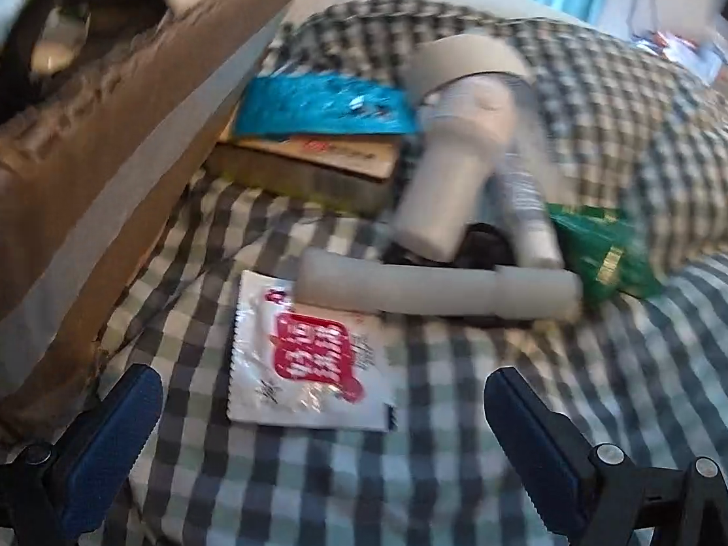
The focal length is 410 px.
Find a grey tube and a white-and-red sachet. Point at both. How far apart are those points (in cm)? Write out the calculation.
Grey tube: pixel (436, 289), depth ≈ 16.8 cm
White-and-red sachet: pixel (308, 358), depth ≈ 15.3 cm
Difference in the image plane ≈ 5.9 cm
Depth difference = 16.8 - 15.3 = 1.5 cm
Straight-line distance = √(difference in the image plane² + depth difference²) = √(5.9² + 1.5²) = 6.1 cm
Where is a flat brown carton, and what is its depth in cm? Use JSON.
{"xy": [312, 171], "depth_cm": 19.9}
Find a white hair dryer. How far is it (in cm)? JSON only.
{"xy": [459, 161], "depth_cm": 17.6}
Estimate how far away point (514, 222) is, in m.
0.175
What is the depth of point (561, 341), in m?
0.167
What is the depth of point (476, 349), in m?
0.162
